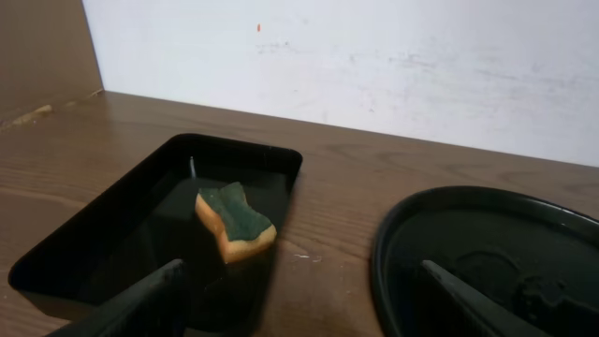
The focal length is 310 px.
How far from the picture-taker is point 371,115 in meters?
0.595

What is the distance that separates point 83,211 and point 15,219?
114 mm

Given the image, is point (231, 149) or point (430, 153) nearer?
point (231, 149)

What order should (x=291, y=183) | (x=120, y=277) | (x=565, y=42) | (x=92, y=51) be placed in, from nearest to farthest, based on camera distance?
1. (x=120, y=277)
2. (x=291, y=183)
3. (x=565, y=42)
4. (x=92, y=51)

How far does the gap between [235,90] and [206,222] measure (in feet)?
1.180

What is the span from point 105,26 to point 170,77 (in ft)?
0.502

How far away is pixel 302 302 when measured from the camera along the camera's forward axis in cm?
27.3

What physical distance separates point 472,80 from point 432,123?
3.81 inches

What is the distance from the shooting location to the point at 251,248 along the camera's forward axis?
0.983 feet

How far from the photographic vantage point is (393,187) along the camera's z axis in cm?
44.7

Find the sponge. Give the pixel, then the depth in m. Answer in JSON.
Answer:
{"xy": [234, 223], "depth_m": 0.307}

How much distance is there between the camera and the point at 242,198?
33.8 centimetres

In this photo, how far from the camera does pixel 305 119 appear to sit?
62.3cm

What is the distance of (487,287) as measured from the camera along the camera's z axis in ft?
0.990

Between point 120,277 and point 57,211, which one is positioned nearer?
point 120,277

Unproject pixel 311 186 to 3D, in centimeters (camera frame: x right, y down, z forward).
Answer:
(1.3, 2.5, 42.8)

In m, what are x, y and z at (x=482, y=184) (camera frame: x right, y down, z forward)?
(0.284, 0.025, 0.475)

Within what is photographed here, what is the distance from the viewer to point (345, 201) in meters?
0.407
